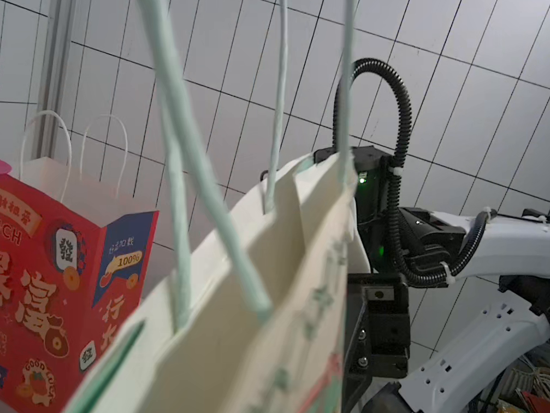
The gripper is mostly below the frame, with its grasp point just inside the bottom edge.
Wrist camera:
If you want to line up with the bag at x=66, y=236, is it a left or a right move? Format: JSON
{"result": "left"}
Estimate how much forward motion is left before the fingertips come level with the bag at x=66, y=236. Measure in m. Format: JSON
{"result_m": 0.281}
